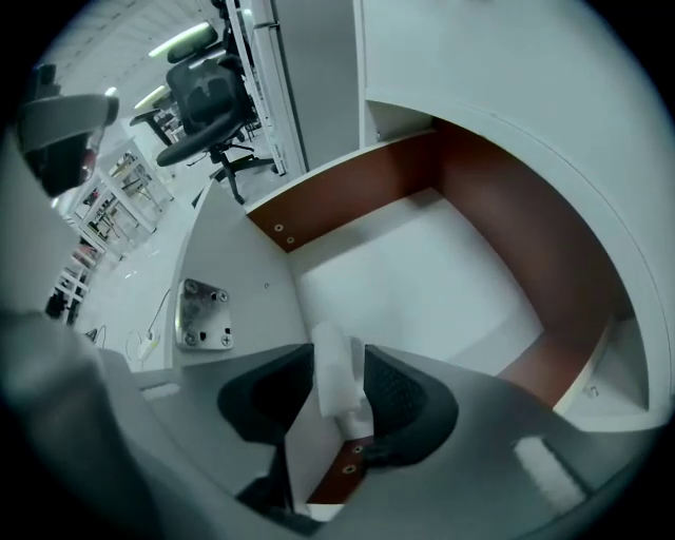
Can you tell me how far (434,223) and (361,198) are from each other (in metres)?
0.12

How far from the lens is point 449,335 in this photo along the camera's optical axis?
15.7 cm

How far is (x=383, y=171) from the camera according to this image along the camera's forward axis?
19.3 centimetres

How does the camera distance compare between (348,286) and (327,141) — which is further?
(327,141)

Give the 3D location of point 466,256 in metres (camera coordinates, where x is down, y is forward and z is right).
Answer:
(-0.017, 0.182, 0.171)

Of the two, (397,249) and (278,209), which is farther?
(397,249)

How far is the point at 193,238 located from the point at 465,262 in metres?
0.29

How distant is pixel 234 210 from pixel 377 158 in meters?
0.18

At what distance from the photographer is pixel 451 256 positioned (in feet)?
0.62

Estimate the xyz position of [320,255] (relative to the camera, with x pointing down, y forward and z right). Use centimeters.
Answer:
(-2.1, 24.5, -3.1)

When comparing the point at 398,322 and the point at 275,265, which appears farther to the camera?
the point at 275,265

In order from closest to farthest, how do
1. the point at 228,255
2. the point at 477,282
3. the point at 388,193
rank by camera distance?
the point at 228,255, the point at 477,282, the point at 388,193

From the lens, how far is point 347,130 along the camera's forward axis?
0.44m

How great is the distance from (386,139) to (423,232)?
0.445ft

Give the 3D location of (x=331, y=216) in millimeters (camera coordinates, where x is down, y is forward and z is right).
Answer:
(-79, 232, -13)

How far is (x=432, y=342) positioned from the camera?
159 mm

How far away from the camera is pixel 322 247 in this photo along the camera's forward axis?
0.25 m

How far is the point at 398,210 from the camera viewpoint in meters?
0.24

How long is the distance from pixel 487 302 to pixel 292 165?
63.0cm

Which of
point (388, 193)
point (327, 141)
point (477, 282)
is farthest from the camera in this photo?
point (327, 141)

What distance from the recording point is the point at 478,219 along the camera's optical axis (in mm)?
177

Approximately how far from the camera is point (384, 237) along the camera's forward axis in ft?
0.75

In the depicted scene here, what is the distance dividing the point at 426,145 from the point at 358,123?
425 millimetres
